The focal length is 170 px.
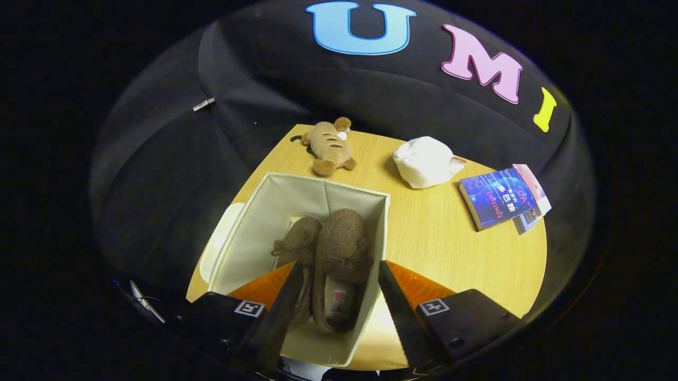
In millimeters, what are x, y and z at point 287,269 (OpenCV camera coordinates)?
(-46, 68, 127)

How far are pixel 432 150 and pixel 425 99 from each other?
0.880ft

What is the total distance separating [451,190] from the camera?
43.9 cm

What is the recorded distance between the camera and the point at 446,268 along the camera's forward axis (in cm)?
31.4

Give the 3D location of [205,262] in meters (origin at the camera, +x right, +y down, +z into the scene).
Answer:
(-0.372, 0.202, 0.323)

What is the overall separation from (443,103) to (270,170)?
0.629 m

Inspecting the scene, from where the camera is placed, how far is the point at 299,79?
0.481m

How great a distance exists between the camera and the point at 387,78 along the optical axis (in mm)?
418

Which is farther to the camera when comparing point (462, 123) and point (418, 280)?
point (462, 123)

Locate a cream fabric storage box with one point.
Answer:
(253, 233)

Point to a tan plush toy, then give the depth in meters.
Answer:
(328, 146), 0.456 meters

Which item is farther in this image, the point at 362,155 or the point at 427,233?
the point at 362,155

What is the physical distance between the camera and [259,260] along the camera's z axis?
252 mm

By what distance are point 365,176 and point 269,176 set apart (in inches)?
11.04

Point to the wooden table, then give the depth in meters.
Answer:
[449, 248], 0.341 meters

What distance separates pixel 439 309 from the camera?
0.058 metres

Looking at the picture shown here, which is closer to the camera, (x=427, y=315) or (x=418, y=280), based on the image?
(x=427, y=315)

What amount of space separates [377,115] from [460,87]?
0.340 metres

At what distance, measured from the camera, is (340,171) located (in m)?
0.484

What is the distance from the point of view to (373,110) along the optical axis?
1.800ft
